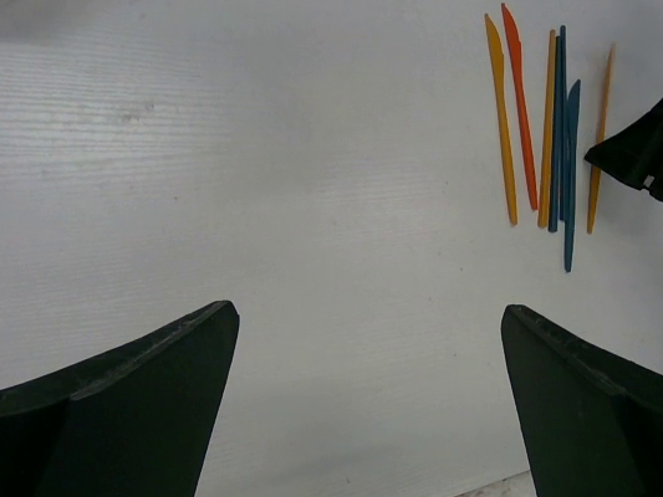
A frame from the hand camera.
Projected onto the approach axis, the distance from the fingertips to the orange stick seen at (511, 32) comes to 353 mm.
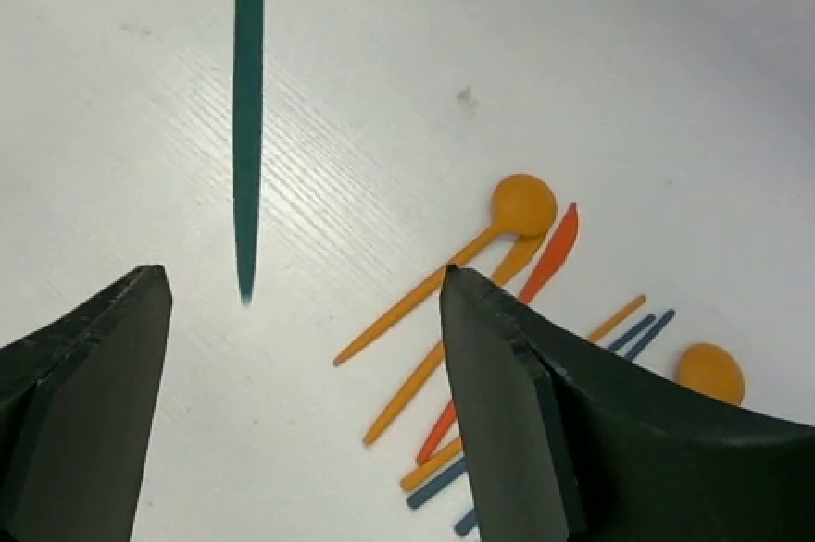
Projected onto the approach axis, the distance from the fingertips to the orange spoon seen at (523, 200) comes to 210 mm.
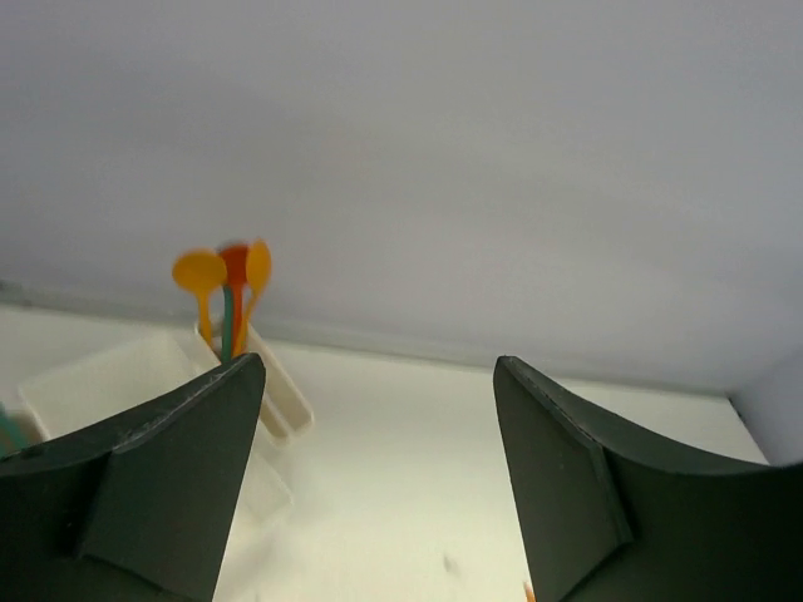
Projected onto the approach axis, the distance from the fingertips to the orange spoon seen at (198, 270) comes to 183 mm.
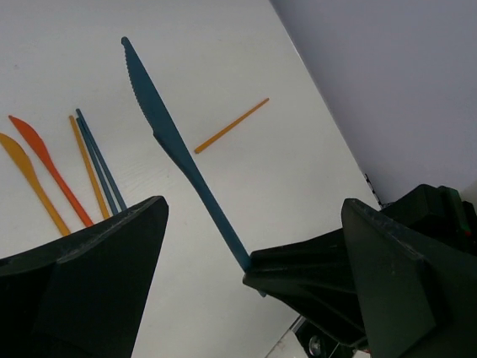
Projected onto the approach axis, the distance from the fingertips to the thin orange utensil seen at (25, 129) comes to 176 mm.
